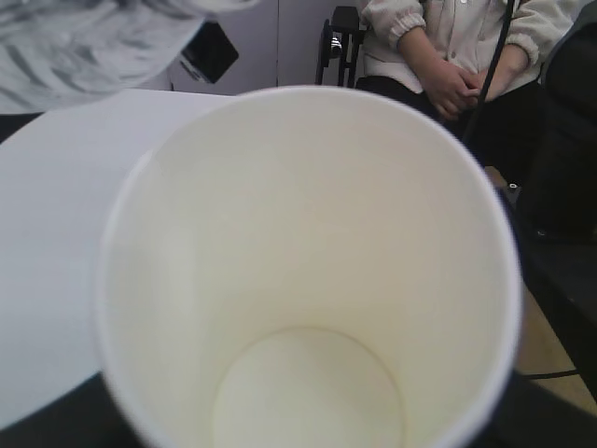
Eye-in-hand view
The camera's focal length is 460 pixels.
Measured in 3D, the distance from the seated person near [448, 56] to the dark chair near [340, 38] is 25.3 cm.
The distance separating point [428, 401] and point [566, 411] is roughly 2.8 cm.
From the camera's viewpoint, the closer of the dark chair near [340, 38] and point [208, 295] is point [208, 295].
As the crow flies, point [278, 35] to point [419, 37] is 59.4 cm.
